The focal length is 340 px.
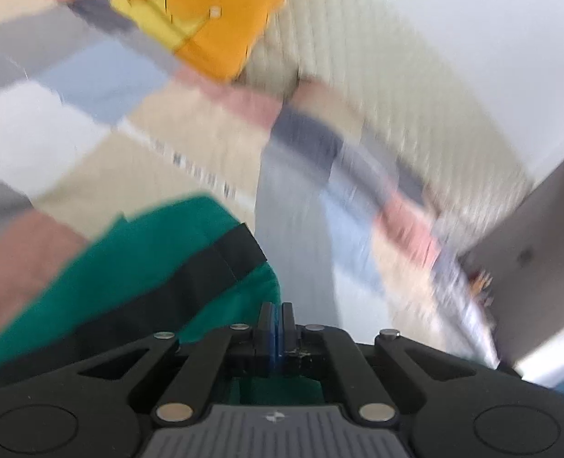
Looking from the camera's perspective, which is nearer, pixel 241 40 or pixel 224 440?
pixel 224 440

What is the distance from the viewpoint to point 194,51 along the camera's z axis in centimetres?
74.6

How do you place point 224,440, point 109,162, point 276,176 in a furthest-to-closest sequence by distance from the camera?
point 276,176, point 109,162, point 224,440

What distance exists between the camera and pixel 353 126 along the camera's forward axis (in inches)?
37.77

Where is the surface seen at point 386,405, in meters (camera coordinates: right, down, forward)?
(0.022, 0.036, 0.062)

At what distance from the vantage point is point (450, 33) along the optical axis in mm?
949

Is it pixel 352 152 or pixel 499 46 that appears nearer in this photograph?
pixel 352 152

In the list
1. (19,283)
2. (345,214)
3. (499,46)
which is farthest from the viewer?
(499,46)

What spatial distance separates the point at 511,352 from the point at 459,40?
4.418 feet

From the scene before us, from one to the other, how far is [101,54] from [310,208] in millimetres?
497

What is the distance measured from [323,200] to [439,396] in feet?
2.205

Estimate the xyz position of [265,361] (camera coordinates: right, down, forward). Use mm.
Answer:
(-5, 41, 100)

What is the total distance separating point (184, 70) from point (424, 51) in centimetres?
77.2

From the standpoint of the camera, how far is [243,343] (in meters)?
0.104

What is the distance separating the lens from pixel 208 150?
55.3cm

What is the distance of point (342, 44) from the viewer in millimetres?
941

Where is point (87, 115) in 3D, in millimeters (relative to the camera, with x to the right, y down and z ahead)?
(-263, -154, 396)

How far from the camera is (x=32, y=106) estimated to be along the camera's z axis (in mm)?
331

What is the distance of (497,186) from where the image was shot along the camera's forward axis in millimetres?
1185

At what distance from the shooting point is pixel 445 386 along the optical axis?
6.6 cm

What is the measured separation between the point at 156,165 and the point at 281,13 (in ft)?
2.417

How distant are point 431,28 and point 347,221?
784mm

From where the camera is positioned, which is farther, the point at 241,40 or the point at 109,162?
the point at 241,40
